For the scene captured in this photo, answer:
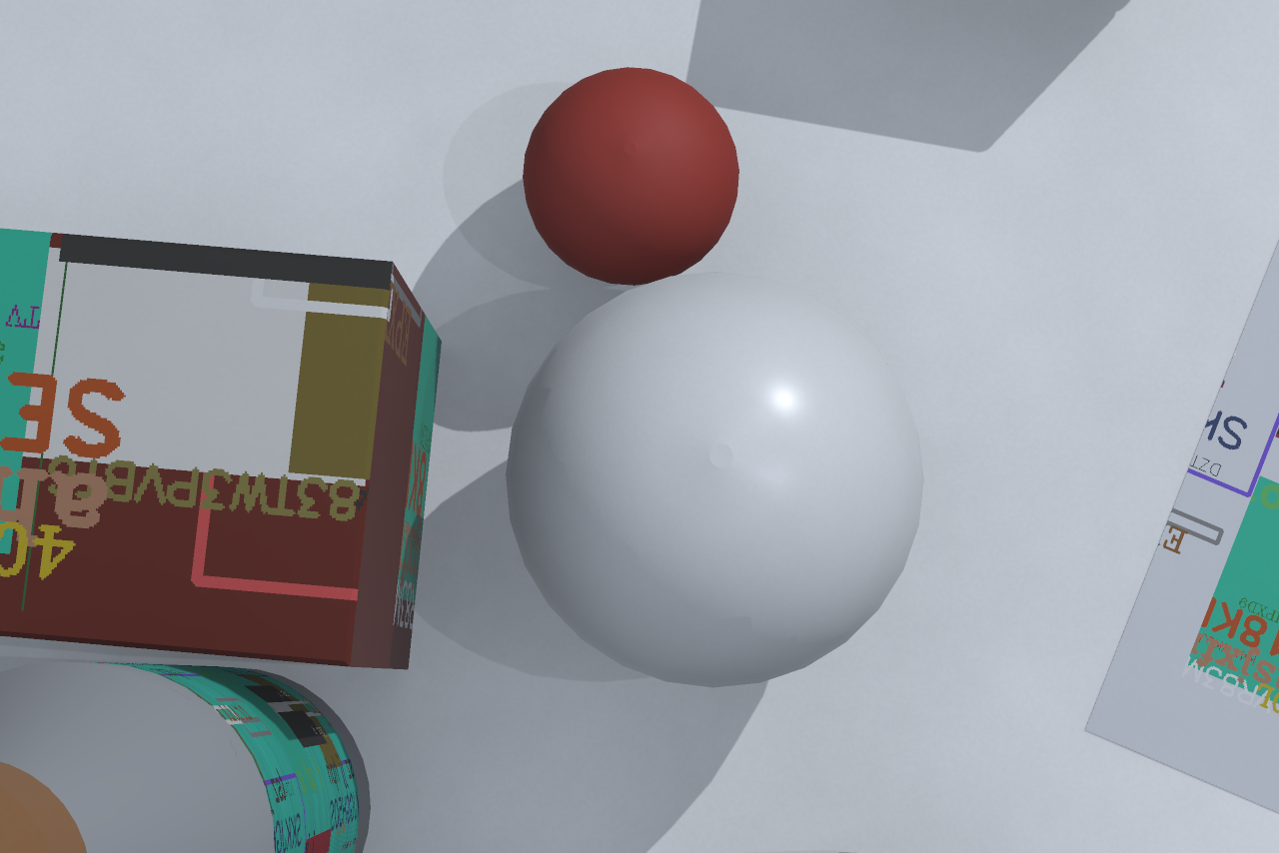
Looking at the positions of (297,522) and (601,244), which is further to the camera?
(601,244)

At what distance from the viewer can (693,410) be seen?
1.004 feet

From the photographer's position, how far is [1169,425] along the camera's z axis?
377 mm

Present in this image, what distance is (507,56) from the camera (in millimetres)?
387

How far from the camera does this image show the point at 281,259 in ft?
1.003

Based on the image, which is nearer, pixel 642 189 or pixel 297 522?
pixel 297 522

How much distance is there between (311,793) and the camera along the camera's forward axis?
0.308 metres

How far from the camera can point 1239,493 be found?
37.5 centimetres

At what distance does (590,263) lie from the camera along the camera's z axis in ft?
1.163

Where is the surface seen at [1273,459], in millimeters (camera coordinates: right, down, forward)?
(121, 6, 375)

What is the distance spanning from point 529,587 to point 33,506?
10.3 centimetres

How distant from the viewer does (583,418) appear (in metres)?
0.313

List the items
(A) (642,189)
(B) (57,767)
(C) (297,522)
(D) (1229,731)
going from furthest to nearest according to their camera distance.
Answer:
(D) (1229,731) → (A) (642,189) → (C) (297,522) → (B) (57,767)

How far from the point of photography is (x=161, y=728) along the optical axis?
254 millimetres

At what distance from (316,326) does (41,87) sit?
118mm

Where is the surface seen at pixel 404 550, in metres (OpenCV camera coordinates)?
(-0.042, 0.022, 0.350)

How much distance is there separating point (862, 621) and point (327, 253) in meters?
0.129

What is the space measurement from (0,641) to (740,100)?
0.577ft

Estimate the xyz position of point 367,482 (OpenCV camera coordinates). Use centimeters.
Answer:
(-4.2, 0.9, 30.2)

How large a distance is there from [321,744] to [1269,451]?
18.6cm

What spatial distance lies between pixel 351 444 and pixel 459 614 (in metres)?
0.078

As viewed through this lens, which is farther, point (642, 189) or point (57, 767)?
point (642, 189)

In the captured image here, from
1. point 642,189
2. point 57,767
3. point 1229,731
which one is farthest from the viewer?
point 1229,731
